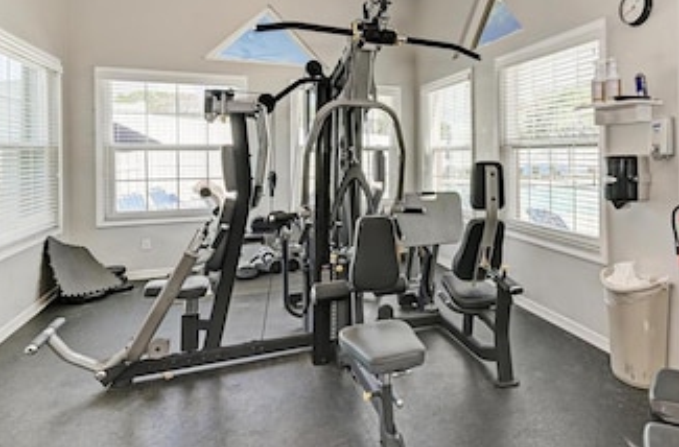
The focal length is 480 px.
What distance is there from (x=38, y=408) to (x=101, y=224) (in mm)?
2883

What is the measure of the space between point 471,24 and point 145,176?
392 centimetres

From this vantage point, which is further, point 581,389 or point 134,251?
point 134,251

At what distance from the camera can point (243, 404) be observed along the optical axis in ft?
9.75

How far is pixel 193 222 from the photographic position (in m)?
5.98

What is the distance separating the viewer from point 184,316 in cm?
350

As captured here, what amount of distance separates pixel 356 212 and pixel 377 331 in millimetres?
1420

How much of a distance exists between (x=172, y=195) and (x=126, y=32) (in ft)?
5.92

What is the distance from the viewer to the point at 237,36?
571 centimetres

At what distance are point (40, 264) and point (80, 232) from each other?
2.26 ft

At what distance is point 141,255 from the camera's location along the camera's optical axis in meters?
5.92

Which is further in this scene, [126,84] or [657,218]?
[126,84]

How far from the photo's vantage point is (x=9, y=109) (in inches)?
171

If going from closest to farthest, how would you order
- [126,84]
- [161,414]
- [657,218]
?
1. [657,218]
2. [161,414]
3. [126,84]

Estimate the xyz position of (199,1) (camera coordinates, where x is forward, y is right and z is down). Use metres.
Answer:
(5.56, -1.48, -2.54)

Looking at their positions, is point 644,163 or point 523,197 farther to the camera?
point 523,197

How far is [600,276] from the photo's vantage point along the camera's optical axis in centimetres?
296

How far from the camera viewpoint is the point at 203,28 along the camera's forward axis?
5627 mm

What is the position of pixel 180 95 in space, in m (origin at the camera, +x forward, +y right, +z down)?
(5.81, -1.68, -1.51)

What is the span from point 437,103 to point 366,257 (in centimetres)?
353

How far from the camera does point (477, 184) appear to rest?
297 cm

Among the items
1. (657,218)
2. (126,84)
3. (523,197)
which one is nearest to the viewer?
(657,218)

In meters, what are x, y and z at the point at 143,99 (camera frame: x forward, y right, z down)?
(5.73, -2.03, -1.43)
